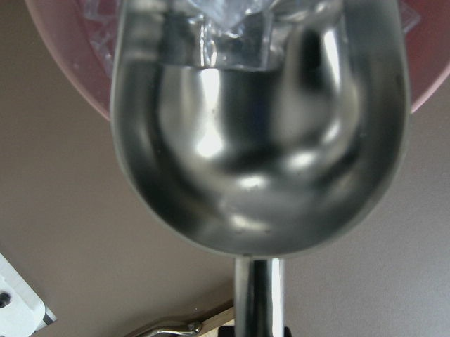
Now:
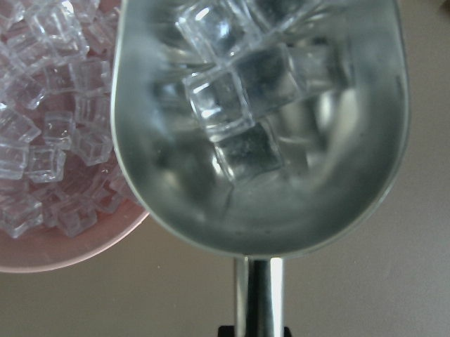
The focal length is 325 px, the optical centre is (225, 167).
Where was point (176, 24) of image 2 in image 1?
out of view
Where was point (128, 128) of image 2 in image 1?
moved
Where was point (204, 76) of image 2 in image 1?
out of view
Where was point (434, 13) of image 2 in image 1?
out of view
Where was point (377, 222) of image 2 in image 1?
out of view
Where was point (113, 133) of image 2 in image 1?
moved
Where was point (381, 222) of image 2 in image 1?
out of view
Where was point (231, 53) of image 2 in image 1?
out of view
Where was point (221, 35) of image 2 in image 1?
out of view
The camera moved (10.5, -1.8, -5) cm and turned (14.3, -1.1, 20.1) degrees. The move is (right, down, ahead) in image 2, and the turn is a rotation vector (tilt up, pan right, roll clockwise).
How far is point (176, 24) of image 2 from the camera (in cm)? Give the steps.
Match in image 1: out of view, so can't triangulate
Depth by eye ≈ 11.4 cm
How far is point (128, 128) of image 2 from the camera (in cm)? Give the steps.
Match in image 1: it moved, so can't triangulate
Depth by eye ≈ 10.7 cm
